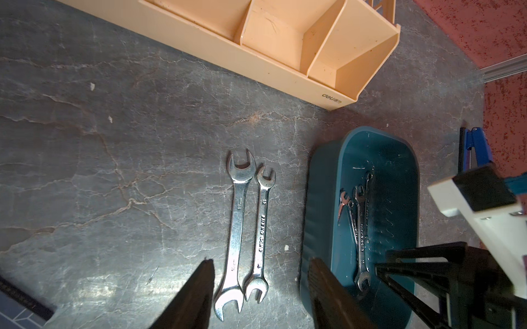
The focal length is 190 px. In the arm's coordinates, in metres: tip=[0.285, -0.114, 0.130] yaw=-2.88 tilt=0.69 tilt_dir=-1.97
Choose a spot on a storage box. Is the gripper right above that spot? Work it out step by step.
Storage box: at (313, 48)
Going straight down, the gripper lands at: (212, 218)
Offset right in the image ≈ 0.095 m
Offset up in the image ≈ 0.173 m
Image right, in the arm's axes = (cos(yaw), sin(yaw)) = (cos(-2.88), sin(-2.88)) = (-0.966, -0.259)
Image up, in the arm's axes = (-sin(yaw), cos(yaw)) = (0.259, -0.966)
Move = offset right × image right + offset up × image up = 0.095 × (-0.966, -0.259) + 0.173 × (0.259, -0.966) = (-0.047, -0.192) m
New position = tip + move = (0.285, -0.114) + (-0.047, -0.192) = (0.238, -0.306) m
Length of the move = √((-0.047)² + (-0.192)²) = 0.198 m
Lined up (within 0.02 m)? 0.198 ≥ 0.02, so no
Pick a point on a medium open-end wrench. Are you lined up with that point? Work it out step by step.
Medium open-end wrench: at (255, 282)
Going straight down, the gripper lands at: (212, 218)
Offset right in the image ≈ 0.049 m
Offset up in the image ≈ -0.075 m
Image right, in the arm's axes = (cos(yaw), sin(yaw)) = (cos(-2.88), sin(-2.88)) = (-0.966, -0.259)
Image up, in the arm's axes = (-sin(yaw), cos(yaw)) = (0.259, -0.966)
Move = offset right × image right + offset up × image up = 0.049 × (-0.966, -0.259) + (-0.075) × (0.259, -0.966) = (-0.067, 0.060) m
New position = tip + move = (0.285, -0.114) + (-0.067, 0.060) = (0.218, -0.054) m
Length of the move = √((-0.067)² + 0.060²) = 0.090 m
Lined up (within 0.02 m)? 0.090 ≥ 0.02, so no
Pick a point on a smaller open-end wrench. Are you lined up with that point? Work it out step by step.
Smaller open-end wrench: at (363, 279)
Going straight down, the gripper lands at: (212, 218)
Offset right in the image ≈ 0.230 m
Offset up in the image ≈ -0.109 m
Image right, in the arm's axes = (cos(yaw), sin(yaw)) = (cos(-2.88), sin(-2.88)) = (-0.966, -0.259)
Image up, in the arm's axes = (-sin(yaw), cos(yaw)) = (0.259, -0.966)
Move = offset right × image right + offset up × image up = 0.230 × (-0.966, -0.259) + (-0.109) × (0.259, -0.966) = (-0.250, 0.046) m
New position = tip + move = (0.285, -0.114) + (-0.250, 0.046) = (0.035, -0.068) m
Length of the move = √((-0.250)² + 0.046²) = 0.254 m
Lined up (within 0.02 m)? 0.254 ≥ 0.02, so no
